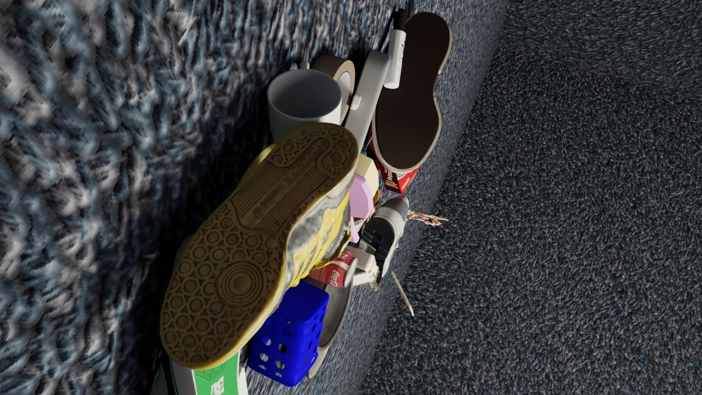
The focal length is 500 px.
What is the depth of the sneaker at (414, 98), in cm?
86.5
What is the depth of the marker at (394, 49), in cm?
79.3
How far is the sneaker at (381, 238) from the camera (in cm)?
101.8
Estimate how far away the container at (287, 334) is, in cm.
70.3
